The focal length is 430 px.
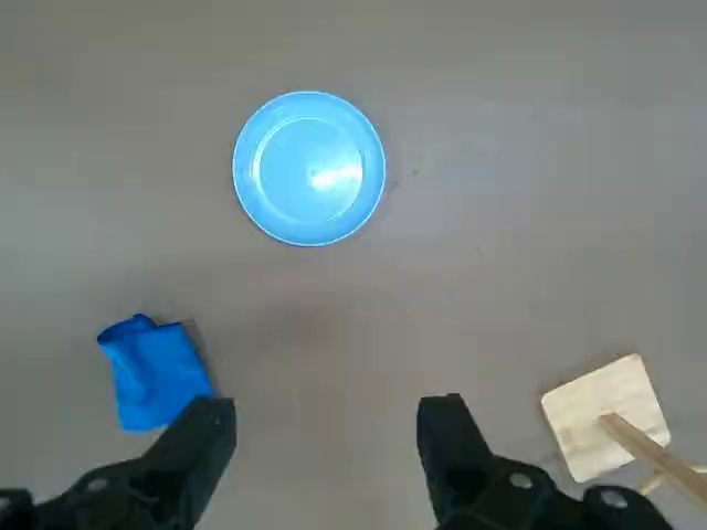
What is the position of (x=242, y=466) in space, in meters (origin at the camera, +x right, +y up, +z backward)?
(-0.171, -0.294, -0.633)

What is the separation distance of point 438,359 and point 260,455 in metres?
0.299

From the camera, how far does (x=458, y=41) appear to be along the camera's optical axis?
558mm

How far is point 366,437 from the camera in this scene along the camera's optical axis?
2.076 feet

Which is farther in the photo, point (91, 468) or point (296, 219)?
point (91, 468)

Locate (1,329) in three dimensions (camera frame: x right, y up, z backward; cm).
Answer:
(-49.7, -8.4, -59.3)

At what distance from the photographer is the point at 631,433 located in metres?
0.573

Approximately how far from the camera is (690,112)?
58.0cm

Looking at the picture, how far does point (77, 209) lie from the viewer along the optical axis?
1.880 ft

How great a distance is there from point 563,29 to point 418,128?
9.10 inches

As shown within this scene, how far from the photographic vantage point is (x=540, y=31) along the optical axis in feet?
1.834

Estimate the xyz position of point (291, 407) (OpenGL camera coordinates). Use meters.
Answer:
(-0.096, -0.202, -0.622)

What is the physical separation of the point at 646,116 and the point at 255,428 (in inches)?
27.73

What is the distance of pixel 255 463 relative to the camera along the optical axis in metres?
0.633

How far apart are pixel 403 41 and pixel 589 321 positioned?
470 millimetres

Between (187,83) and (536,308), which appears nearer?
(187,83)

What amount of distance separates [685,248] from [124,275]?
79.4cm

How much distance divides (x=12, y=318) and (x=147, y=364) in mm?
204

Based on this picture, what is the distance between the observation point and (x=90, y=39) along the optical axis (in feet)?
1.784

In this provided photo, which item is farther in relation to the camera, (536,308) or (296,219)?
(536,308)

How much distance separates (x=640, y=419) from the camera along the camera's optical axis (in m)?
0.633
